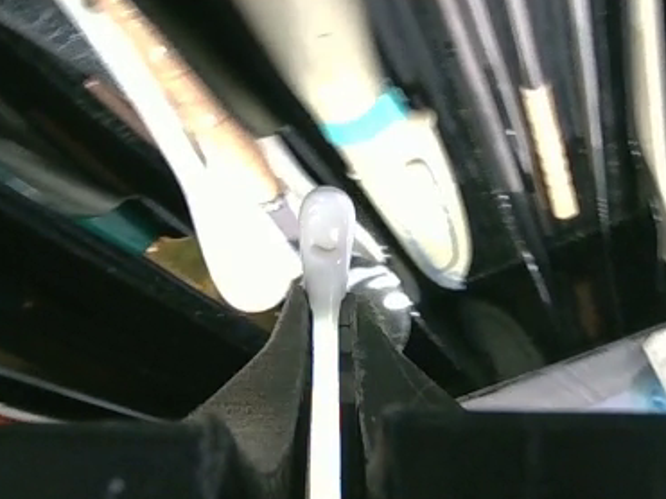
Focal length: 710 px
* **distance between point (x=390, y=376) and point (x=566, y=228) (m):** 0.19
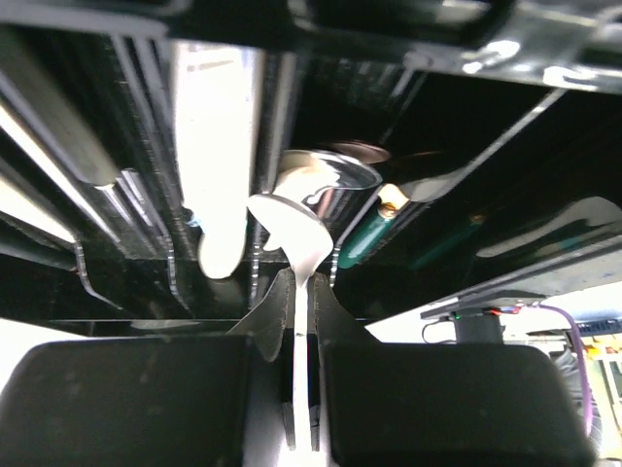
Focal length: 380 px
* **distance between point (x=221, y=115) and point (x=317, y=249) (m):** 0.05
